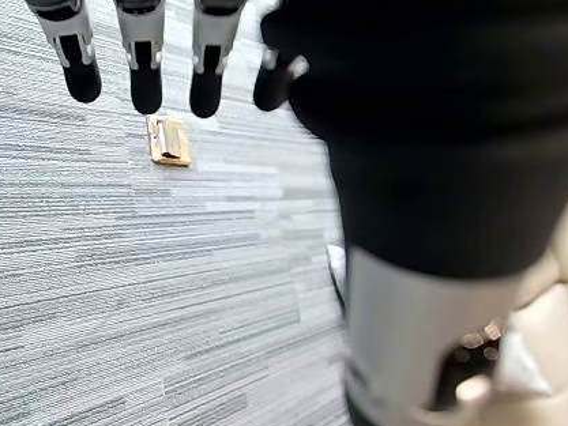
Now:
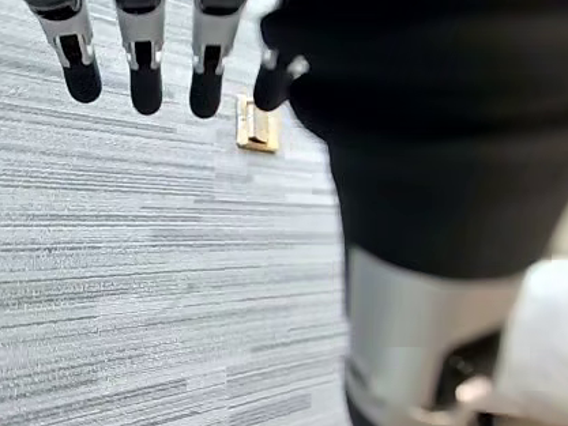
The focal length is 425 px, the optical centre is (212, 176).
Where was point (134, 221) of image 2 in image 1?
[55, 244]
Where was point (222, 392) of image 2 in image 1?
[161, 405]
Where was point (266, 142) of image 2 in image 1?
[179, 156]
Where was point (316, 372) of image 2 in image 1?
[250, 370]
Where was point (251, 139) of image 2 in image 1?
[164, 155]
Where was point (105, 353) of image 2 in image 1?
[36, 382]
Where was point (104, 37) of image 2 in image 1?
[7, 66]
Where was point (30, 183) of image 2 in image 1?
out of view
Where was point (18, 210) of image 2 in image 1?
out of view
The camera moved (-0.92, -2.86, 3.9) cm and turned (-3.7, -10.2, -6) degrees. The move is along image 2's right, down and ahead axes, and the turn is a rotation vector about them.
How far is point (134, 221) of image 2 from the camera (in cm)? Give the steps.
Same point in image 1: (55, 244)
Lens distortion: small
Without the rotation = (55, 244) rotated by (3.7, 10.2, 6) degrees = (133, 202)
Disparity in y = 202 - 221 = -19 px
Pixels from centre = 202 - 176 = 26 px
Depth = (focal length × move down - pixels from centre × move ahead) / disparity = (425 × (-2.86) - 26 × 3.9) / (-19) = (-1215.5 - 101.4) / (-19) = -1316.9 / (-19) = 69.3 cm
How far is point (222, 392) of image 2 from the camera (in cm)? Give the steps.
Same point in image 1: (161, 405)
Lens distortion: small
Without the rotation = (161, 405) rotated by (3.7, 10.2, 6) degrees = (216, 366)
Disparity in y = 366 - 392 = -26 px
Pixels from centre = 366 - 176 = 190 px
Depth = (focal length × move down - pixels from centre × move ahead) / disparity = (425 × (-2.86) - 190 × 3.9) / (-26) = (-1215.5 - 741) / (-26) = -1956.5 / (-26) = 75.2 cm
